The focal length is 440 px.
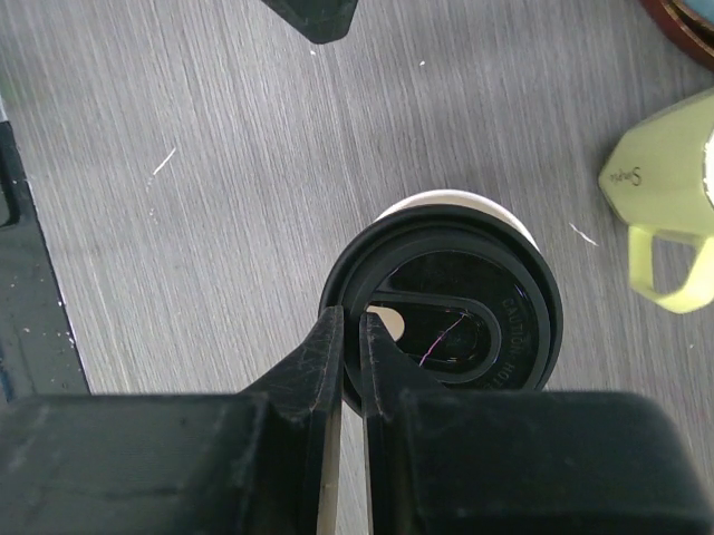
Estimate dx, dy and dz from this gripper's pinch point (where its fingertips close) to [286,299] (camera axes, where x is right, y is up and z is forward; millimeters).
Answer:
(-49, -5, 162)

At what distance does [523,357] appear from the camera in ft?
0.487

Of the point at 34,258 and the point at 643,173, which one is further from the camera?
the point at 34,258

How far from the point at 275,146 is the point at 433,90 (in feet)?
0.370

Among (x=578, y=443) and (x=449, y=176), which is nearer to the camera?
(x=578, y=443)

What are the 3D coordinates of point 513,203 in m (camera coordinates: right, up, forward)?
(0.106, 0.043, 0.297)

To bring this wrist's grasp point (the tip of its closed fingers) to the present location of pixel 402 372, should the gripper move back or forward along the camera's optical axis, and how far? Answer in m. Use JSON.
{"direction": "back", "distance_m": 0.061}

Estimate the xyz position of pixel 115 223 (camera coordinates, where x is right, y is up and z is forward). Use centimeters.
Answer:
(-17.3, 3.1, 30.9)

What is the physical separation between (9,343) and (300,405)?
358 mm

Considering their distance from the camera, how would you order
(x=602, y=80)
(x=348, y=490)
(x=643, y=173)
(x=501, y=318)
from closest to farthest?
1. (x=501, y=318)
2. (x=643, y=173)
3. (x=602, y=80)
4. (x=348, y=490)

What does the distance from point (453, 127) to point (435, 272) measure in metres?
0.178

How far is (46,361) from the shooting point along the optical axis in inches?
12.72

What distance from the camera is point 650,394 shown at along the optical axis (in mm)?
312

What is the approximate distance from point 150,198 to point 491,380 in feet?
0.862

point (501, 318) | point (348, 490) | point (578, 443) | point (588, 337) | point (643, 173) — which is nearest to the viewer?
point (578, 443)

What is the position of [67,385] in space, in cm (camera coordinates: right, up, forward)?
(-21.9, -8.9, 32.5)

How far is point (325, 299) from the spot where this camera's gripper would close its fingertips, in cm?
1.2

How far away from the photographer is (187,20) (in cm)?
28.9

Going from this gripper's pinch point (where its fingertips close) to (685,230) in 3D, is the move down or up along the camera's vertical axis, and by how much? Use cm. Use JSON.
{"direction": "up", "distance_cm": 3.6}

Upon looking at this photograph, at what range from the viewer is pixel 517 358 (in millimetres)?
148

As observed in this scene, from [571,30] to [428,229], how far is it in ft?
0.738

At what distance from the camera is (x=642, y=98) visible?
0.937 feet

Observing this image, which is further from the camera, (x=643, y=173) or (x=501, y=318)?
(x=643, y=173)

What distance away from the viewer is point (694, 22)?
0.247 metres

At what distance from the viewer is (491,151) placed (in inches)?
11.55

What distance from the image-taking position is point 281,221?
30.4 cm

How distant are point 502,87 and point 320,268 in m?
0.172
